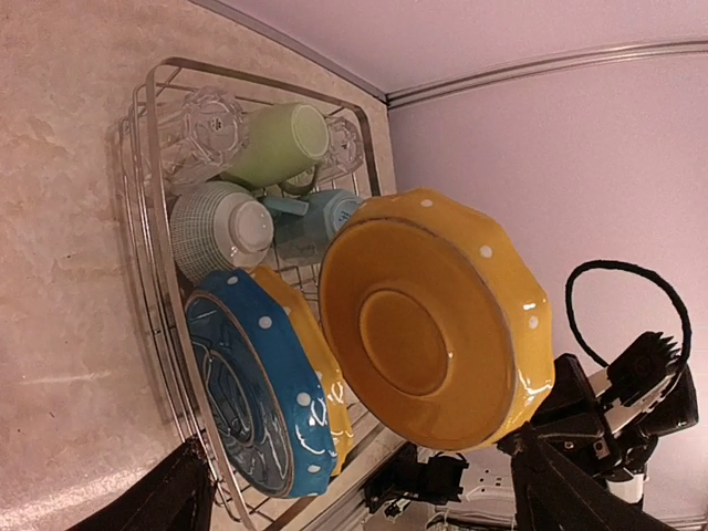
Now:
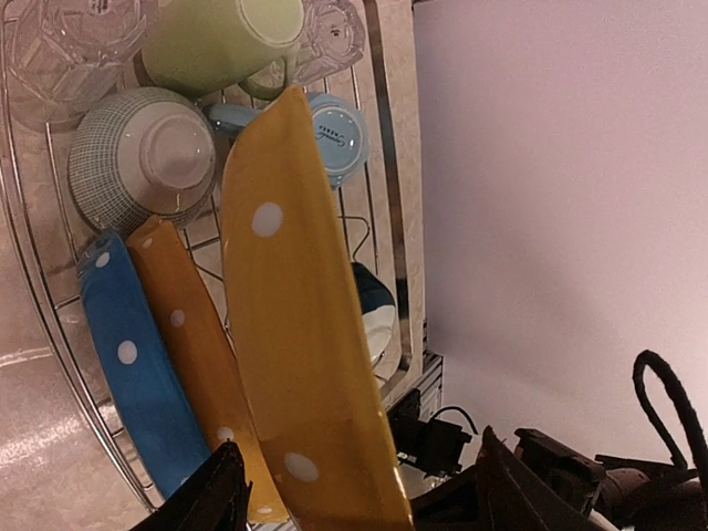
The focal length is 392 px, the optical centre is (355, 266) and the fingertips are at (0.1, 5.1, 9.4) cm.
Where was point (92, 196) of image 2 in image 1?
[191, 252]
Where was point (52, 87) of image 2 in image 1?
[174, 173]
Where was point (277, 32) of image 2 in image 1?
[315, 149]
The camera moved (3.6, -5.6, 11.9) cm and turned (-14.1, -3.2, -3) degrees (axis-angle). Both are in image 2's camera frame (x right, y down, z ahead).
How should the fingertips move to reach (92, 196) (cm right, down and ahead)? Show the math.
Match in image 1: (191, 252)
Lens distortion: too large to triangulate
Estimated depth ≈ 19.2 cm
Right of the camera ≈ -15.5 cm
Down from the camera ≈ -4.1 cm
Offset = (right, down, depth) − fingertips = (-15.5, -4.1, 19.2) − (0.1, 5.1, 9.4) = (-15.6, -9.2, 9.8) cm
Between the fingers? no
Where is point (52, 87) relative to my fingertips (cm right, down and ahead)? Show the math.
Match in image 1: (174, 173)
Lens distortion: too large to triangulate
Estimated depth ≈ 14.3 cm
Right of the camera ≈ -15.5 cm
Down from the camera ≈ -9.1 cm
Offset = (right, down, depth) − fingertips = (-15.5, -9.1, 14.3) − (0.1, 5.1, 9.4) = (-15.6, -14.2, 4.9) cm
Between the fingers? no
